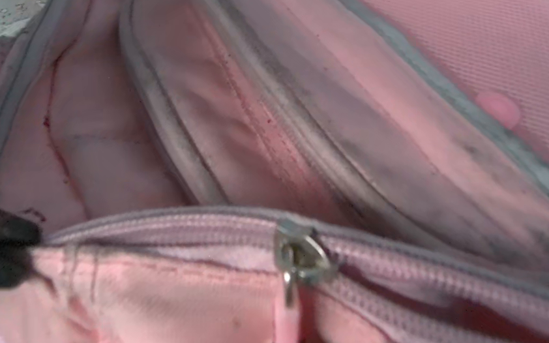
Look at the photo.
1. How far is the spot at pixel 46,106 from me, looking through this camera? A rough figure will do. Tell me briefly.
Around 0.15 m.
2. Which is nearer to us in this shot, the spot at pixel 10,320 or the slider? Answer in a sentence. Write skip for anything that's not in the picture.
The slider sits closer.
